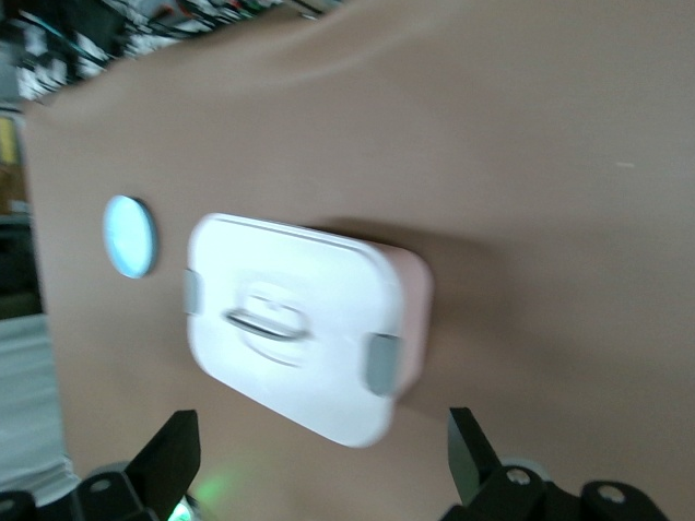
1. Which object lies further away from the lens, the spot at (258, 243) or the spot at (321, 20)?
the spot at (321, 20)
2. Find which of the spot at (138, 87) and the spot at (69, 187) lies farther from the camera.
the spot at (69, 187)
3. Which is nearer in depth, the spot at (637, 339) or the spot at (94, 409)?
the spot at (637, 339)
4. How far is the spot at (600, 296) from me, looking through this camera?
44.3 cm
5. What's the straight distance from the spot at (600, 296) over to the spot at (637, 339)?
5.4 cm
